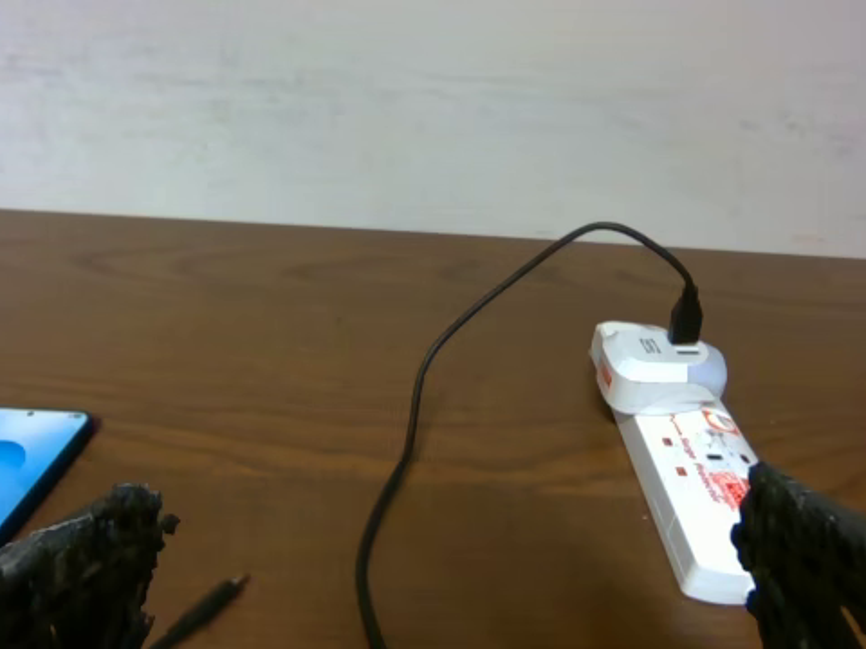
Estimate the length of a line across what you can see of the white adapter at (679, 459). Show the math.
Actual size ≈ 6.2 cm
Endpoints: (639, 476), (741, 435)
Apparent size = √((741 - 639)² + (476 - 435)²) = 110 px
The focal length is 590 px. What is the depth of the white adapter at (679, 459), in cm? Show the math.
Depth = focal length · actual size / apparent size = 590 · 6.2 / 110 = 33.3 cm
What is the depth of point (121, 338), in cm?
41.7
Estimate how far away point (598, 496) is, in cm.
31.3
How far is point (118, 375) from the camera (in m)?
0.38
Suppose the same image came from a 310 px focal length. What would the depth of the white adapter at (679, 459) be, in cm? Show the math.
Depth = focal length · actual size / apparent size = 310 · 6.2 / 110 = 17.5 cm
